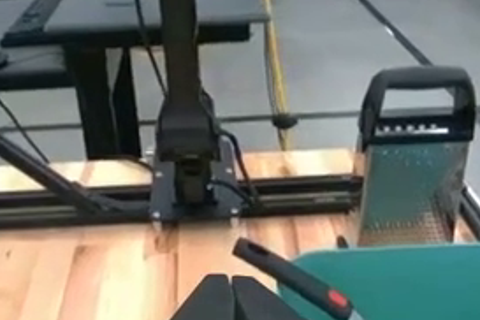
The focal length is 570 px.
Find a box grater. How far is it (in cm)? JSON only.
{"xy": [412, 146], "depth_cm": 60.6}
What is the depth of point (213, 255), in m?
0.737
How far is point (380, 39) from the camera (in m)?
4.013
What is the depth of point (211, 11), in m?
1.176
